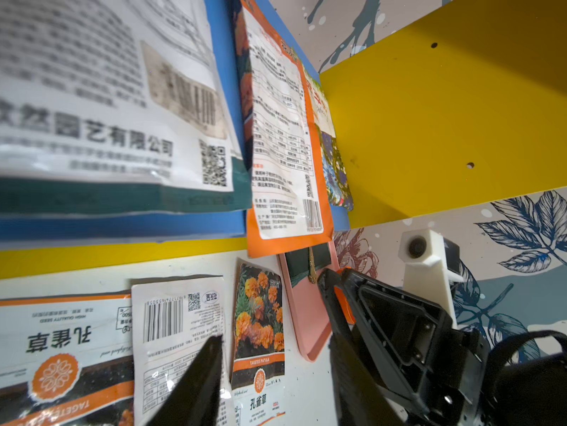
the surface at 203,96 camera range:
95 mm
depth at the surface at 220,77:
120 mm
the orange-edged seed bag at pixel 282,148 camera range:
157 mm
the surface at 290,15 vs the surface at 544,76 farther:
the surface at 290,15
